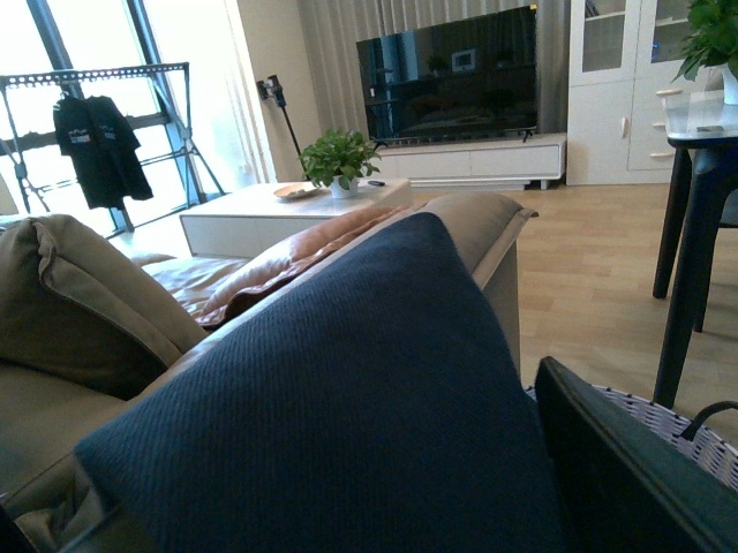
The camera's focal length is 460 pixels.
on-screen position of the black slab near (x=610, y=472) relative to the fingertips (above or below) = below
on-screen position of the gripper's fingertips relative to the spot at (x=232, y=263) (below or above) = below
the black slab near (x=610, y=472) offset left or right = right by 1 in
